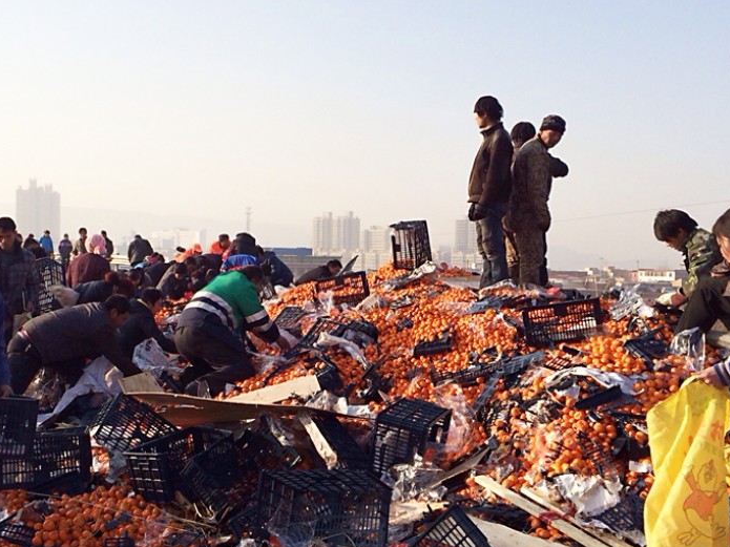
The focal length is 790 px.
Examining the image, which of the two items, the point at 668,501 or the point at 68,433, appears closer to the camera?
the point at 668,501

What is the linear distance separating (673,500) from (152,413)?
10.5 ft

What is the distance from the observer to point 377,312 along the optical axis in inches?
319

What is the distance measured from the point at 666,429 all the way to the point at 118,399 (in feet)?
10.9

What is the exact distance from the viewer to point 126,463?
200 inches

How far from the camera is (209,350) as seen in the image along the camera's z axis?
688 centimetres

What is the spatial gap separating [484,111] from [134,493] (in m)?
5.25

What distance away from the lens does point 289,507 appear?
4.17m

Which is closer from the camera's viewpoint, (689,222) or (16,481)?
(16,481)

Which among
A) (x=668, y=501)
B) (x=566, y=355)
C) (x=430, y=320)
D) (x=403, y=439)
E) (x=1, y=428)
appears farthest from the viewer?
(x=430, y=320)

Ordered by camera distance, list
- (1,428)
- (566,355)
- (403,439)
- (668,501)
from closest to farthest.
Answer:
1. (668,501)
2. (1,428)
3. (403,439)
4. (566,355)

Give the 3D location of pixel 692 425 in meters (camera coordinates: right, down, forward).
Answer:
(1.36, 0.64, 3.38)

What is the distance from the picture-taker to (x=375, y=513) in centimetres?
403

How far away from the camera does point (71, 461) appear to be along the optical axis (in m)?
5.12

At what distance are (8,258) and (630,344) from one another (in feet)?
19.5

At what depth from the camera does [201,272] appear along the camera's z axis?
39.7 feet

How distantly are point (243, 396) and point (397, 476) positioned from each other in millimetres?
1732

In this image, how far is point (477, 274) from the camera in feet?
34.0

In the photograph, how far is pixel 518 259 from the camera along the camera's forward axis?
29.1 ft

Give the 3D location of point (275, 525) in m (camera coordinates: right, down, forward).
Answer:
(-0.48, 1.34, 4.16)

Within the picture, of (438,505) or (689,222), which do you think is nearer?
(438,505)

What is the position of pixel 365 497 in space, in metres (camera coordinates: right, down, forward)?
(0.00, 1.15, 4.04)

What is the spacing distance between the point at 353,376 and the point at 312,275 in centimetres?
462
